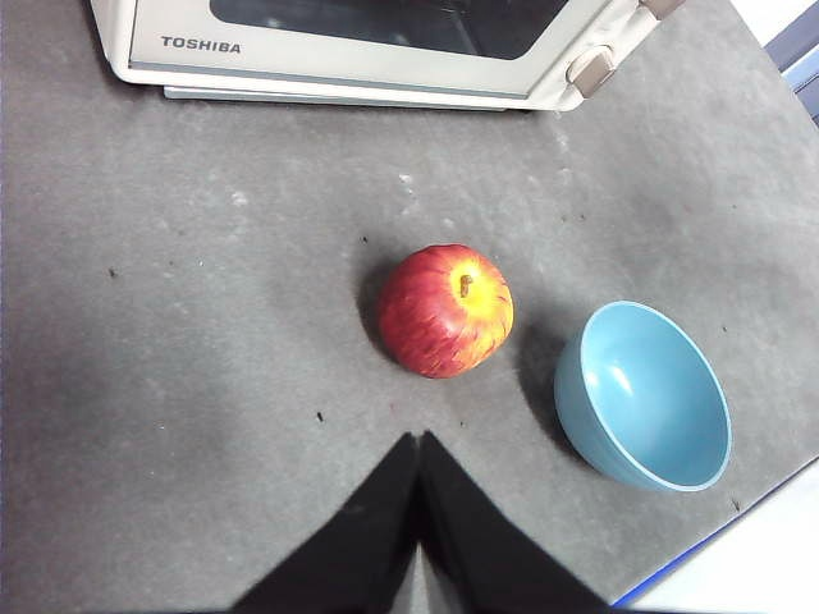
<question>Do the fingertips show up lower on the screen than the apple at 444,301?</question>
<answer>yes</answer>
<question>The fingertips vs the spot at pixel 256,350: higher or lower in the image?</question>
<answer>lower</answer>
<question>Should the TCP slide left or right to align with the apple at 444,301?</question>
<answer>right</answer>
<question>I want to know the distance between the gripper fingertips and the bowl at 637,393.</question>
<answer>33.7 cm</answer>
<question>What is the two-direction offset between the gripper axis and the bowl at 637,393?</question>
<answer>right 15.7 cm / down 13.4 cm</answer>
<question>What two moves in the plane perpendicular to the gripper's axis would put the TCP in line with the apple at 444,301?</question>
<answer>right 1.2 cm / down 3.3 cm</answer>
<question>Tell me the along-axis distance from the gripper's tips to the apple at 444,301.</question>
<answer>18.2 cm</answer>
